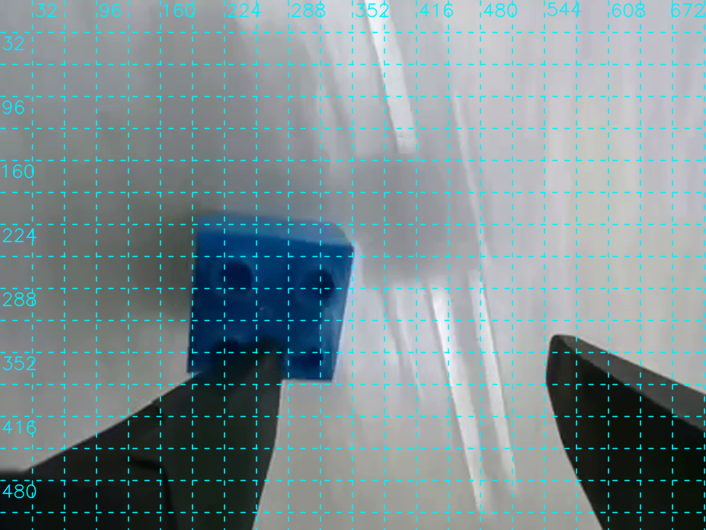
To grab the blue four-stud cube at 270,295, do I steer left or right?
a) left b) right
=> a
